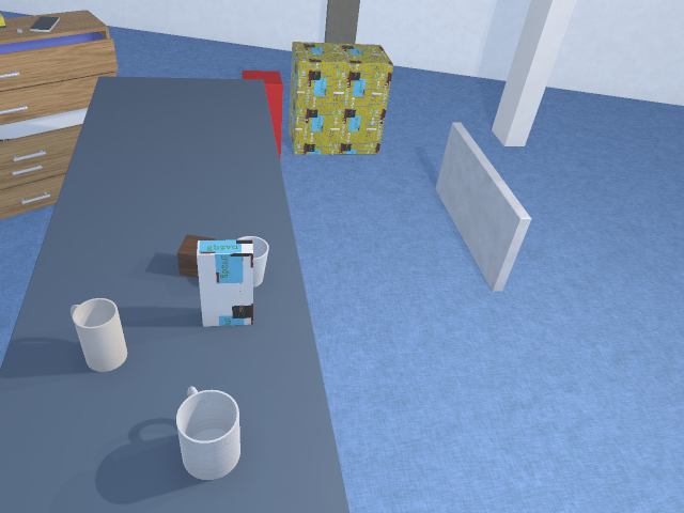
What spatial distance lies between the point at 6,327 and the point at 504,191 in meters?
1.946

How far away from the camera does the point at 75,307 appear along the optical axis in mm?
896

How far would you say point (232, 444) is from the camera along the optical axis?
0.769 metres

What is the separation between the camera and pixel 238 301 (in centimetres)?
98.4

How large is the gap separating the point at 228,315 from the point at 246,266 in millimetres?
124

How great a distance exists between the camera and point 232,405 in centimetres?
79.3

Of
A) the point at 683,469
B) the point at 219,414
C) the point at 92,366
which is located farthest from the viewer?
the point at 683,469

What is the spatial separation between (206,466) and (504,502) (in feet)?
3.920

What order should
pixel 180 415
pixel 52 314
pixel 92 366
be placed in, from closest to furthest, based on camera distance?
pixel 180 415 < pixel 92 366 < pixel 52 314

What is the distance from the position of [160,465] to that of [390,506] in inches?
39.07

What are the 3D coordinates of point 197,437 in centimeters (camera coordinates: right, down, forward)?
(-22.1, 27.6, 83.8)

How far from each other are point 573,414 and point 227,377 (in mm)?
1448

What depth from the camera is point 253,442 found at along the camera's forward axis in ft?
2.775

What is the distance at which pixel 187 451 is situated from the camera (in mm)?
757

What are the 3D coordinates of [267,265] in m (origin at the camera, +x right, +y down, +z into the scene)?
(-0.156, 0.019, 1.157)

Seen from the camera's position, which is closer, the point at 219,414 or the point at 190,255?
the point at 219,414

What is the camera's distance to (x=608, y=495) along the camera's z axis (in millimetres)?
1700

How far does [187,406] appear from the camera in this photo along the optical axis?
0.784 m

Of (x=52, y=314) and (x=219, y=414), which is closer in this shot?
(x=219, y=414)

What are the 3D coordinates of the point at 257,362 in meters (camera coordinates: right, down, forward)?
(-0.149, 0.186, 0.962)

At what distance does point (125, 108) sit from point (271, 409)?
112.3cm

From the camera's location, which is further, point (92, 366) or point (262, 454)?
point (92, 366)

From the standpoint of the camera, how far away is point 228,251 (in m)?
0.912
